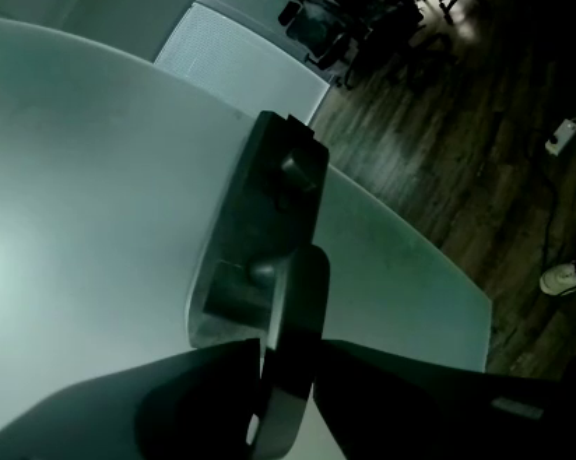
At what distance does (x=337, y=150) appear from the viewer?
2.06m

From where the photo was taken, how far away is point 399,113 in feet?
4.78

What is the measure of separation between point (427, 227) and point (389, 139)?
0.82 m

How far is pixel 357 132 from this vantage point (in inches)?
73.91

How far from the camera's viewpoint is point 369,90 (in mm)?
1894

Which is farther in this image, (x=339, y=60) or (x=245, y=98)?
(x=245, y=98)

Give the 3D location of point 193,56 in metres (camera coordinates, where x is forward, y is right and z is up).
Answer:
(2.113, -1.180, 2.203)

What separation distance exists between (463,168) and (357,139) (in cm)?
108.4

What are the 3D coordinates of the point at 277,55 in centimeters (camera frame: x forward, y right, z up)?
(238.0, -13.7, 235.0)

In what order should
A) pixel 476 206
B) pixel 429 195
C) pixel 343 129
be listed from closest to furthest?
pixel 476 206 < pixel 429 195 < pixel 343 129

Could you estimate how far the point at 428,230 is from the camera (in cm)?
101.6

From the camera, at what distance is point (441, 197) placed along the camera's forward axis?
39.51 inches

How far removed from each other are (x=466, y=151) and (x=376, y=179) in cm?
64.2

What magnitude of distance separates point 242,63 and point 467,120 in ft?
8.59

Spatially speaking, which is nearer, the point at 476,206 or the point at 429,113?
the point at 476,206

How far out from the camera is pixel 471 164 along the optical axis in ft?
2.91

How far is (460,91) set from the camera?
1015 mm

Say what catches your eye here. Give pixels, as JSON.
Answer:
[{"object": "door handle", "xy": [270, 214]}, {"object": "frosted glass door", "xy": [7, 249]}]
